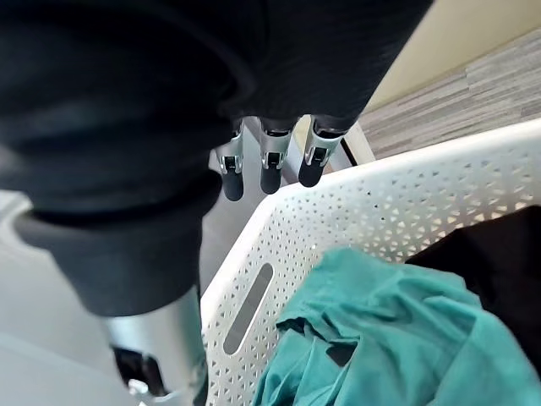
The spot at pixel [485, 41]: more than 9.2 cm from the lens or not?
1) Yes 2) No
1)
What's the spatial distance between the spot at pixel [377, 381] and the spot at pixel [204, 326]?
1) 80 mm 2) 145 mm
2)
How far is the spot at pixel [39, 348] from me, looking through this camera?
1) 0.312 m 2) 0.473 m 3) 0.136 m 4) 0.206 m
4)
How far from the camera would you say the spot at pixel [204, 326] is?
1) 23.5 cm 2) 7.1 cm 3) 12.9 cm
1)
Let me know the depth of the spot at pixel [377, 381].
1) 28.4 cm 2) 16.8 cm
2)
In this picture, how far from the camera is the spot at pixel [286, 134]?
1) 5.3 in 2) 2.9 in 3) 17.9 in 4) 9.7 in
1)
